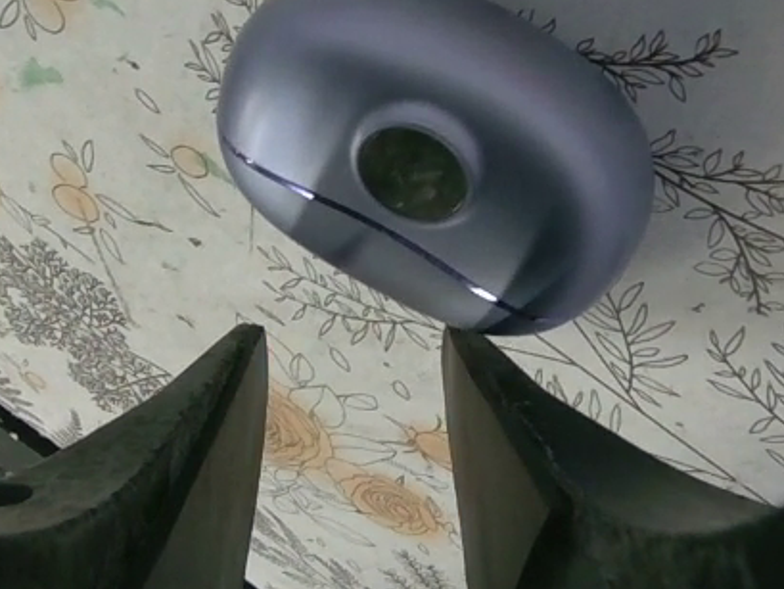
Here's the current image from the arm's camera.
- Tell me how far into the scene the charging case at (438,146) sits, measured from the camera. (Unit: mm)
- Depth: 103 mm.
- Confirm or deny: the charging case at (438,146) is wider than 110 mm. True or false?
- False
